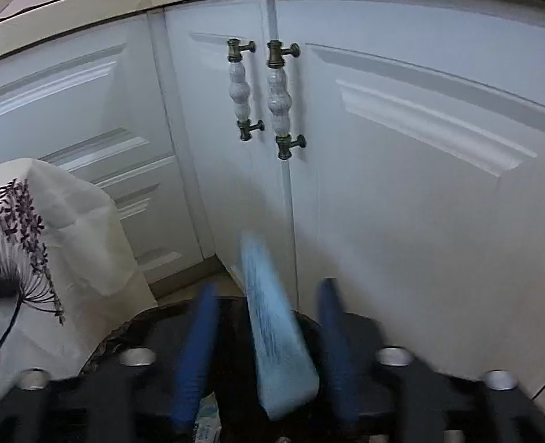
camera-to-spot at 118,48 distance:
0.578 m
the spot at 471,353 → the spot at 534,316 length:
0.079 m
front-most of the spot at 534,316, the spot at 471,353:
the spot at 534,316
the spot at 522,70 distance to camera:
0.138 m
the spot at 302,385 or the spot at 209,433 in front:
the spot at 302,385
